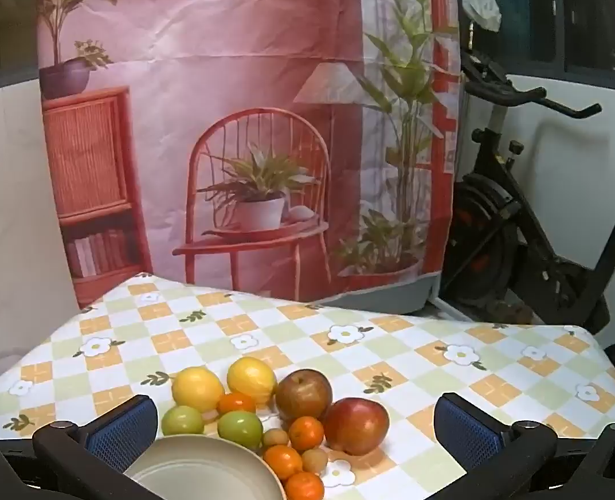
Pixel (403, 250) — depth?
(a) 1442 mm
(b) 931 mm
a
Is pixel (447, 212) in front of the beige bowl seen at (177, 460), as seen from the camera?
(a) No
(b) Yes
a
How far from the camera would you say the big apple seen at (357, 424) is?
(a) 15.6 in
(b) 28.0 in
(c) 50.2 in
a
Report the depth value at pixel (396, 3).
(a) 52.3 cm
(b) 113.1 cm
b
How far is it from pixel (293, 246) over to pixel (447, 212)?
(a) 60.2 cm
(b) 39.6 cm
a
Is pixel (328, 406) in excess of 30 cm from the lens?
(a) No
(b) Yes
b
